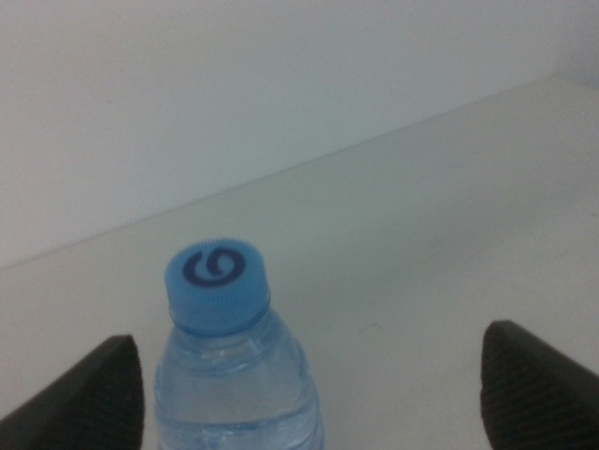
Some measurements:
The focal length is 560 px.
Question: What's the z-distance of the spot at (x=419, y=180) from the camera? Use millimetres.
Answer: 537 mm

Question: What's the range from the camera to the spot at (x=469, y=100)? Use millimetres.
Answer: 653 mm

Question: What is the distance between the camera and the spot at (x=154, y=114)? Use millimetres.
Answer: 453 mm

Question: Could you estimate how far the spot at (x=201, y=133) is from the camera? Use millimetres.
Answer: 485 mm

Question: Out of the spot at (x=3, y=380) and the spot at (x=568, y=236), which one is the farther away?
Answer: the spot at (x=568, y=236)

Question: I want to know how far the spot at (x=588, y=63) is from the camera. Use millimetres.
Answer: 739 mm

